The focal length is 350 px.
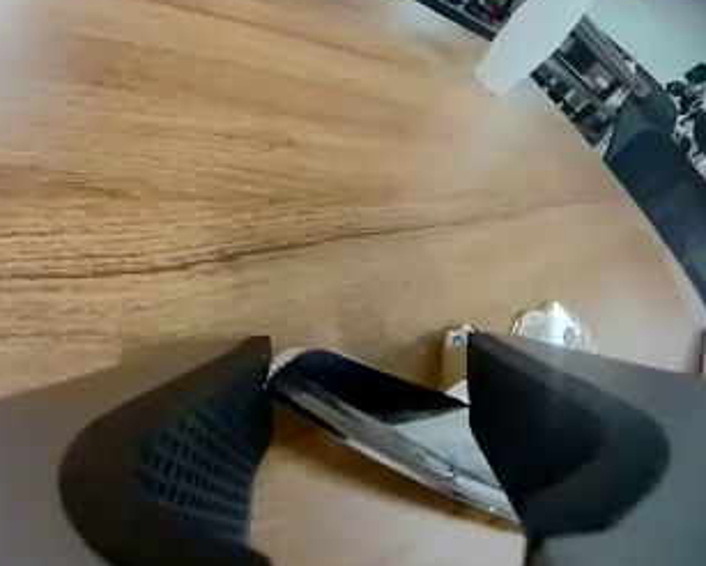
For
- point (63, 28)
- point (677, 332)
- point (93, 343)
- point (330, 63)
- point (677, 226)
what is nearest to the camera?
point (93, 343)

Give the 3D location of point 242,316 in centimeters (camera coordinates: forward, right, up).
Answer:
(12.2, -3.8, -1.2)

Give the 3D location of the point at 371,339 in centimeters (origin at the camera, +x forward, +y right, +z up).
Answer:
(14.4, 0.7, -2.3)

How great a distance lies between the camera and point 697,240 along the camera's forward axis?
0.635m

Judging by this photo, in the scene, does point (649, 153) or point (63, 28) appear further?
point (649, 153)

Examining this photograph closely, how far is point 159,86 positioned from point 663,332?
1.617ft

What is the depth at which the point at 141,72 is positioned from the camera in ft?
0.448

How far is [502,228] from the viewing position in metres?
0.236

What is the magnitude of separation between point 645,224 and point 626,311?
15.11 inches

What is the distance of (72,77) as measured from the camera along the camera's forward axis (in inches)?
4.55

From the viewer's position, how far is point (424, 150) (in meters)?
0.233

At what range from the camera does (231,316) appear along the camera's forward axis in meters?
0.120

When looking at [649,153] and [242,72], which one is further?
[649,153]

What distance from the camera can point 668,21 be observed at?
101.14 inches

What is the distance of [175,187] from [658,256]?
0.657 metres

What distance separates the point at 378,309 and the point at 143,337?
89mm

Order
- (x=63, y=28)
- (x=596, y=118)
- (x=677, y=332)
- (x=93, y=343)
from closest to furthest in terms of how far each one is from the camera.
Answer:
(x=93, y=343) < (x=63, y=28) < (x=677, y=332) < (x=596, y=118)

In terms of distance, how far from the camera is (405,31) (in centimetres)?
36.1

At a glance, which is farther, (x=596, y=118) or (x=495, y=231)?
(x=596, y=118)

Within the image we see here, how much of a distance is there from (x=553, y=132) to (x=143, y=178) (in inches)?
22.93

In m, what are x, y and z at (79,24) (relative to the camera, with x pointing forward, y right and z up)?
(0.124, -0.151, 0.123)

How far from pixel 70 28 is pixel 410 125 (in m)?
0.230

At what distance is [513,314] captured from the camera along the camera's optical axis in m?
0.197
